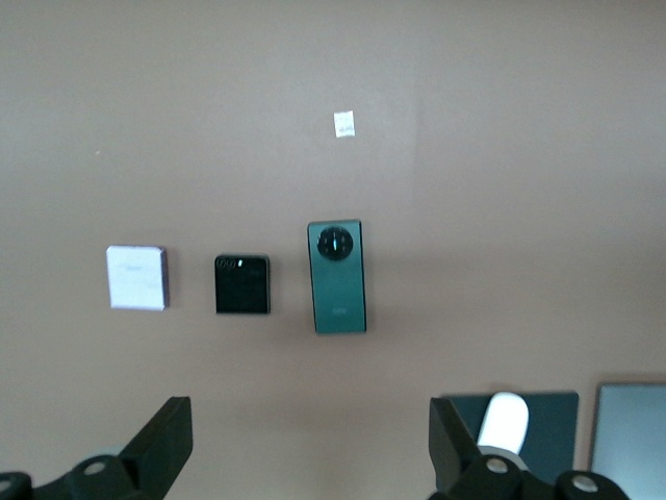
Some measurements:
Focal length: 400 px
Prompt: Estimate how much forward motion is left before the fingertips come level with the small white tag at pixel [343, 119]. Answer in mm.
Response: 373mm

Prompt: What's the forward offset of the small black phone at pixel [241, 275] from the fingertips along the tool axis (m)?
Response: 0.383m

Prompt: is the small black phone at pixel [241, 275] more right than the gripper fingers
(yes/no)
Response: no

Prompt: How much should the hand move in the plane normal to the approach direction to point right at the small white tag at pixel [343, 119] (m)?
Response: right: 0.020m / up: 0.204m

